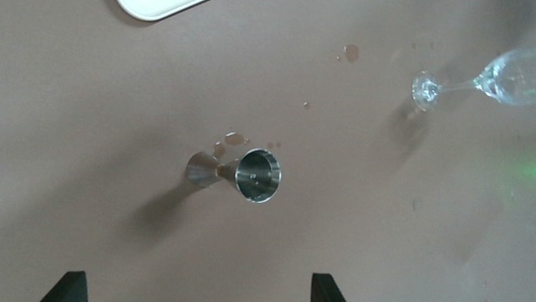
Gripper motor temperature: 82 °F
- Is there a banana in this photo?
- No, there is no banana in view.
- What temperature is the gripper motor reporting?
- The gripper motor is reporting 82 °F.
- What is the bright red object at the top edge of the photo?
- It's white, not red.
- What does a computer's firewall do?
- It filters network traffic to block unwanted connections.
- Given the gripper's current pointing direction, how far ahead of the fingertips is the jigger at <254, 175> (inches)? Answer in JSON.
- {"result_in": 7.7}
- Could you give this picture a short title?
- Barware and Spilled Drops
